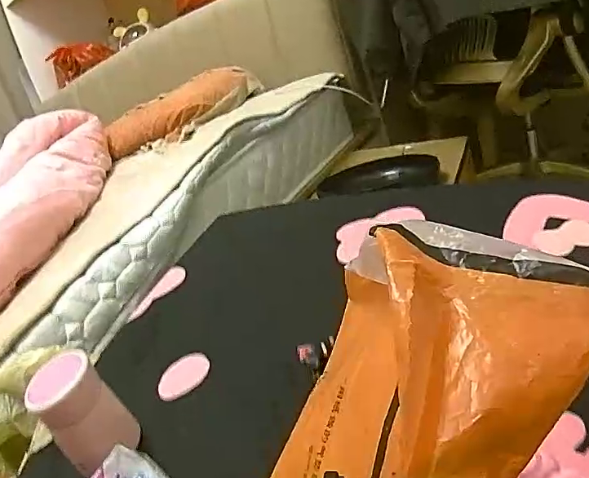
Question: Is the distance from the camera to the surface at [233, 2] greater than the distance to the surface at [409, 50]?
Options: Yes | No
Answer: Yes

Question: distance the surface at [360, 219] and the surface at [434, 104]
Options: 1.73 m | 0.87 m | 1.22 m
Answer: 0.87 m

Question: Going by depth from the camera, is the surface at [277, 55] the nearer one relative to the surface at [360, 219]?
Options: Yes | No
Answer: No

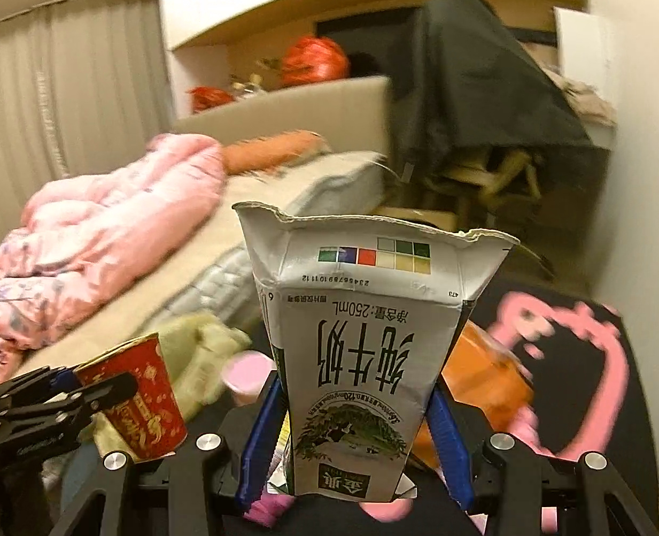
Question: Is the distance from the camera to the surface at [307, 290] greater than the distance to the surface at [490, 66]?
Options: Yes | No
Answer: No

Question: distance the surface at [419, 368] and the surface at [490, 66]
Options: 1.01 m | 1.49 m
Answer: 1.01 m

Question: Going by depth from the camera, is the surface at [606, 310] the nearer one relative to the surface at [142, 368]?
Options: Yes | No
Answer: No

